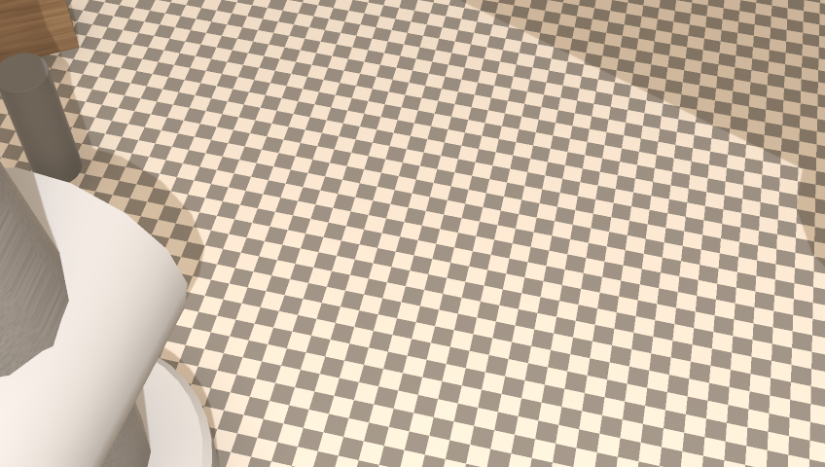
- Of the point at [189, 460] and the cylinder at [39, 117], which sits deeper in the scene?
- The cylinder at [39, 117].
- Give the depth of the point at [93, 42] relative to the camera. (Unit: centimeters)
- 73.7 cm from the camera.
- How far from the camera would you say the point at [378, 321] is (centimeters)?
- Depth: 62.2 cm.
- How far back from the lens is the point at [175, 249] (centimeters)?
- Somewhere near 64.6 cm.
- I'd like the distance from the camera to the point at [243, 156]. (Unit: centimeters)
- Roughly 68.6 cm.
